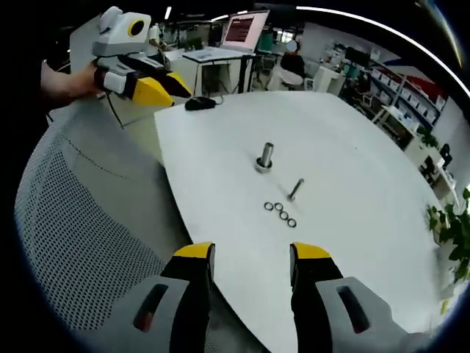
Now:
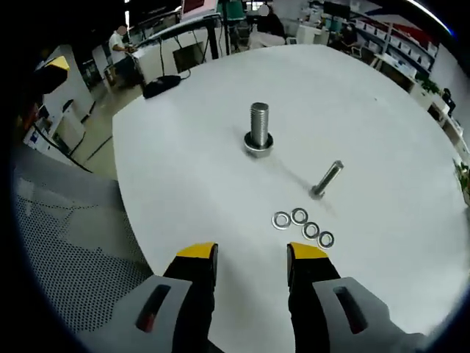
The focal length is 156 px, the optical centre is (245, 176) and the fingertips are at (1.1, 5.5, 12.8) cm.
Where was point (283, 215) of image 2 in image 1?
[269, 204]
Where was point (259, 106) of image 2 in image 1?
[269, 144]
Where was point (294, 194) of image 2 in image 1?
[277, 196]
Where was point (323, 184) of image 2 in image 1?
[293, 192]
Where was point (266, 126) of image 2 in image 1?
[270, 156]
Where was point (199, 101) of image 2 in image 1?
[228, 127]
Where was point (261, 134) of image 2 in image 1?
[266, 160]
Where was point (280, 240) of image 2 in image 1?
[266, 216]
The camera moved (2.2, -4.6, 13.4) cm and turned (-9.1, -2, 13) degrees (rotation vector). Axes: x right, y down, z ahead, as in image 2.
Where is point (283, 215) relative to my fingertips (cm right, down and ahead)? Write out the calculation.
Match in image 1: (269, 204)
Lens distortion: small
With the camera's turn undone = (269, 204) rotated by (9.1, 2, -13) degrees = (277, 173)
Parallax in y = 173 - 215 = -42 px
Pixels from centre = 173 - 176 = -3 px
Depth = (focal length * move down - pixels from centre * move ahead) / parallax = (156 * (-4.6) - (-3) * 13.4) / (-42) = (-717.6 - (-40.2)) / (-42) = -677.4 / (-42) = 16.1 cm
Right of the camera: about 4.1 cm
Down from the camera: about 4.2 cm
Offset = (right, down, depth) - fingertips = (4.1, 4.2, 16.1) - (1.1, 5.5, 12.8) = (3.0, -1.3, 3.3) cm
Would the fingertips close on that exact spot? no
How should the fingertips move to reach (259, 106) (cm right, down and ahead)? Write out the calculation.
Match in image 1: (269, 144)
Lens distortion: small
With the camera's turn undone = (269, 144) rotated by (9.1, 2, -13) degrees = (265, 111)
Parallax in x = 265 - 259 = 6 px, too small to triangulate
Estimated depth: about 14.5 cm
Right of the camera: about 1.4 cm
Down from the camera: about -7.1 cm
Offset = (right, down, depth) - fingertips = (1.4, -7.1, 14.5) - (1.1, 5.5, 12.8) = (0.3, -12.6, 1.7) cm
Would the fingertips close on that exact spot? no
